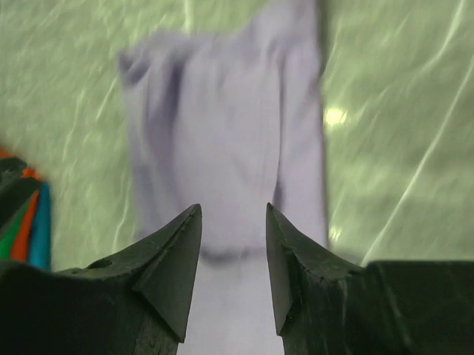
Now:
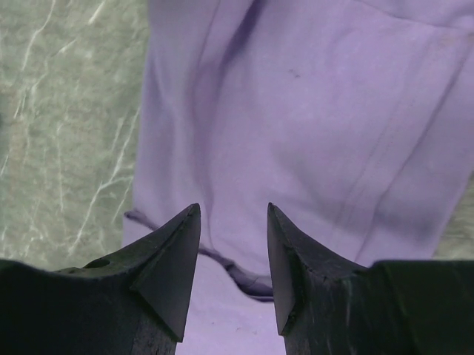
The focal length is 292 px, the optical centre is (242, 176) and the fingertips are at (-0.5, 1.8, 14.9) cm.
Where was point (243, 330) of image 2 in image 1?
[229, 313]
